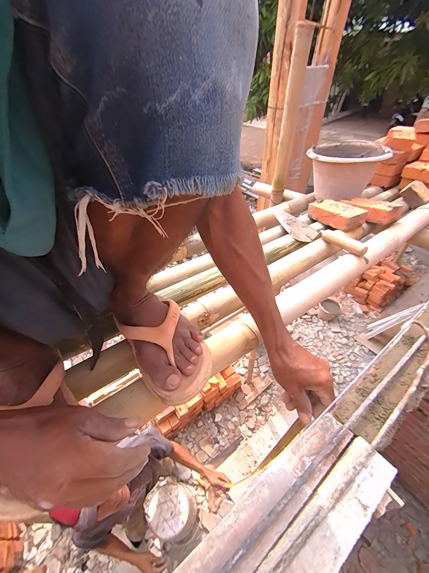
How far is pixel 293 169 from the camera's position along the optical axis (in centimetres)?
140.4

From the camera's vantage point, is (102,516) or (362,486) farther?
(102,516)

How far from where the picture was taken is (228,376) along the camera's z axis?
85.50 inches

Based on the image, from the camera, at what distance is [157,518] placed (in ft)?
4.75

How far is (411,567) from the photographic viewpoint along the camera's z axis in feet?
4.90

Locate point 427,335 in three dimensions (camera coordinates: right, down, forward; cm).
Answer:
(44.8, 10.3, 49.7)

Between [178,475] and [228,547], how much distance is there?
1934 mm

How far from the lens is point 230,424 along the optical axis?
213.5cm

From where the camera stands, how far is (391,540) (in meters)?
1.59

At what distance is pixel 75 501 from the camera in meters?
0.21

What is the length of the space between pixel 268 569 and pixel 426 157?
1.25 meters

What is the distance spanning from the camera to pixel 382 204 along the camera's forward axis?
711 mm

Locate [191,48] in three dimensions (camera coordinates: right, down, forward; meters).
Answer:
(-0.010, -0.096, 0.096)

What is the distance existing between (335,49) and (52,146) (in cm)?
160.9

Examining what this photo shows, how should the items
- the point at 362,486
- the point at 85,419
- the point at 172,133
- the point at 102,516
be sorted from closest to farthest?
1. the point at 172,133
2. the point at 85,419
3. the point at 362,486
4. the point at 102,516

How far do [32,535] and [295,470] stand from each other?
2.34 metres

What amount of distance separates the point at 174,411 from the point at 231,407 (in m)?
0.60

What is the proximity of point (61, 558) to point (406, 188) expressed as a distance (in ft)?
9.18

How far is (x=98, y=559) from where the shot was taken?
1548 millimetres

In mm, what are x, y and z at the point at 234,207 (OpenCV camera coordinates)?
(26, -105, 315)

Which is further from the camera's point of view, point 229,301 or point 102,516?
point 102,516

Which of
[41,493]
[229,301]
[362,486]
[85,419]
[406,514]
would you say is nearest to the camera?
[41,493]

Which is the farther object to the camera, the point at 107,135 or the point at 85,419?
the point at 85,419
